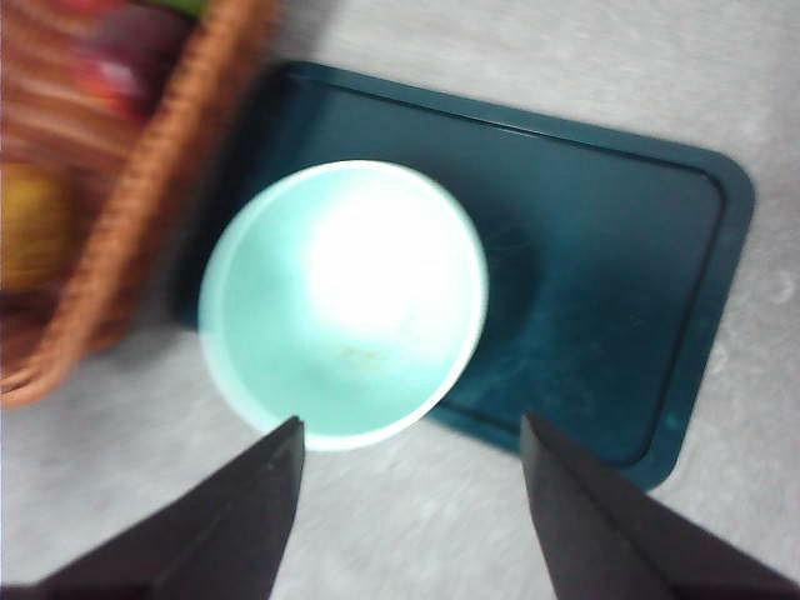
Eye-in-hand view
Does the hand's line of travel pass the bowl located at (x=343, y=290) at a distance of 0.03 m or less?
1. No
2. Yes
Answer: 1.
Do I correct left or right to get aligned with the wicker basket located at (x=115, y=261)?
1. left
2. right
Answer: 1.
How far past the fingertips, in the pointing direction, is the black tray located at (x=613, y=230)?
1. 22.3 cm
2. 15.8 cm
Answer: 2.
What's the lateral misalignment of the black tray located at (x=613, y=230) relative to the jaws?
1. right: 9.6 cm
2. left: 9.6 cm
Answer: 1.
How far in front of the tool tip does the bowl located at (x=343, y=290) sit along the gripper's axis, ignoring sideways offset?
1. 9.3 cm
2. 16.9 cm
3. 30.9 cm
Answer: 2.
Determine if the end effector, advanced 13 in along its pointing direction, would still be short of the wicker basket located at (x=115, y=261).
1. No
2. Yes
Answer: 1.
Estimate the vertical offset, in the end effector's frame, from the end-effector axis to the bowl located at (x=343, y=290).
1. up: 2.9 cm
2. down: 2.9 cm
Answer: 2.
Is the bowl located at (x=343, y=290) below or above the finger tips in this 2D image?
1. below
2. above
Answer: 2.
